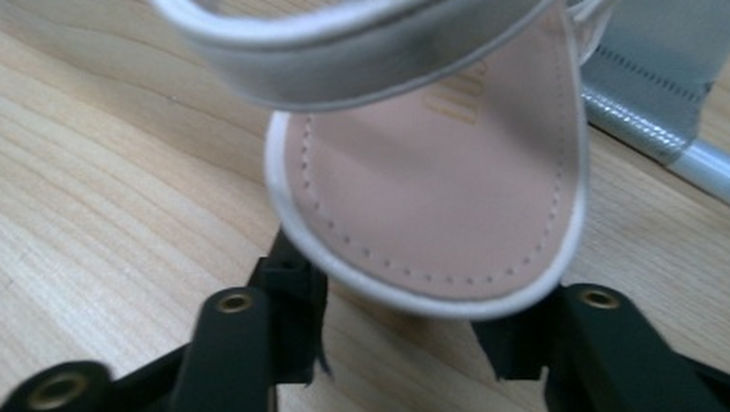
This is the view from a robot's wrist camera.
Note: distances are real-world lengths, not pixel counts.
What's the as-the-crow-flies distance from point 672,121 to point 118,341? 18.0 centimeters
How far away from the viewer does point 17,21 sit? 14.7 centimeters
Tell me how far into the scene point 263,10 sits, measured from the camera. 14.9 centimeters
Along the viewing direction, how far away is point 106,252? 12.3 centimeters
Determine whether point 710,254 is located at a distance greater than 5.3 centimeters from the camera. Answer yes or no. yes
Find the distance between point 118,341 and the camera. 11.6 centimeters
Between point 263,10 and point 710,254, what's the distance? 16.6 centimeters
